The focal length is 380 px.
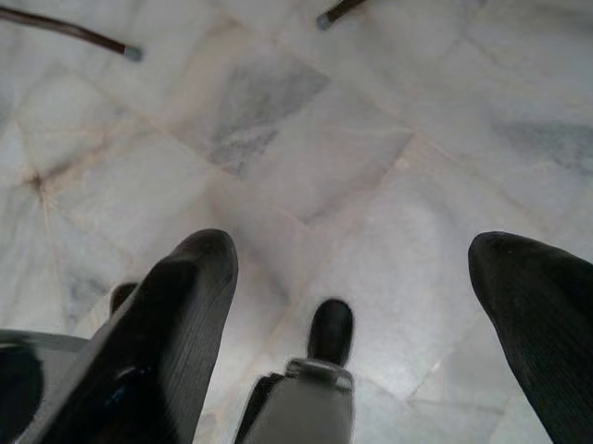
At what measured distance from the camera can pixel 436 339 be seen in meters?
0.626

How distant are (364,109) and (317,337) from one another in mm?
411

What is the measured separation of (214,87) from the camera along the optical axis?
0.718 meters

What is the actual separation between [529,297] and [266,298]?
2.002 feet

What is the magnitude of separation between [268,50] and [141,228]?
418 mm

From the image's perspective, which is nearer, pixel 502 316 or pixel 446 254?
pixel 502 316

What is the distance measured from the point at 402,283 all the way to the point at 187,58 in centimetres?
59.2

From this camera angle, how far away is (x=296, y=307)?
2.152ft

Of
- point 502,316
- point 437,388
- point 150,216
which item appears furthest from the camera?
point 150,216

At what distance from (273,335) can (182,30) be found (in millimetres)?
621

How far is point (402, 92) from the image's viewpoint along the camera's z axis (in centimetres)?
66.9

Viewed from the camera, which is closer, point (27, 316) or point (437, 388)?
point (437, 388)

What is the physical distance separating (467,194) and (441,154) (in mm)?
82

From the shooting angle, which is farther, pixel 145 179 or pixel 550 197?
pixel 145 179

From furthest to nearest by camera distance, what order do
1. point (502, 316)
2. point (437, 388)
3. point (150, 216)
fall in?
point (150, 216) → point (437, 388) → point (502, 316)

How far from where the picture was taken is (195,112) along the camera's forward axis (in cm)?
71.7

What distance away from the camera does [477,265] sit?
98mm

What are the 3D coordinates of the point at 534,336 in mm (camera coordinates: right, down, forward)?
(47, 23, 73)

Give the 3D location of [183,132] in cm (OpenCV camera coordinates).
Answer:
(-21.5, -16.8, 71.5)

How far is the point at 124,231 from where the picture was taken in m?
0.708

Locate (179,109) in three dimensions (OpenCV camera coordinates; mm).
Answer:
(-226, -215, 722)

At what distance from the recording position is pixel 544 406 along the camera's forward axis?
0.071 metres

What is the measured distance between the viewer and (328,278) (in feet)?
2.146
